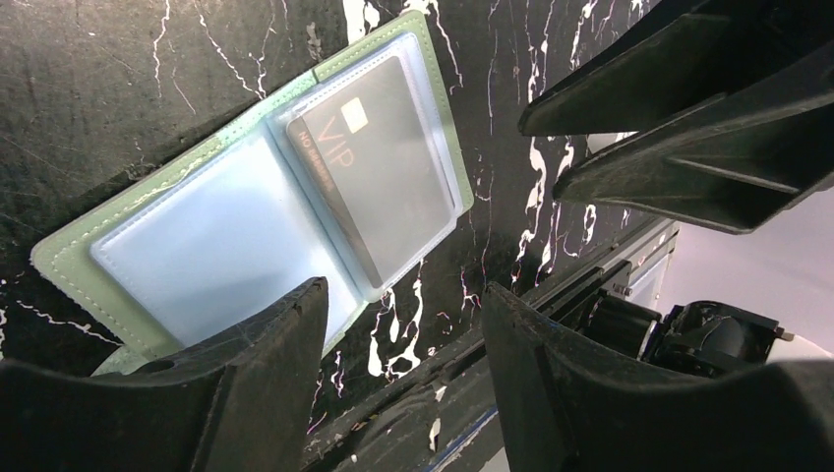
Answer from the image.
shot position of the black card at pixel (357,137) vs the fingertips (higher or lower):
Higher.
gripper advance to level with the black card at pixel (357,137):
5.2 cm.
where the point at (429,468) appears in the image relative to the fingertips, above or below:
Below.
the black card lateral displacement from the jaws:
1.7 cm to the left.
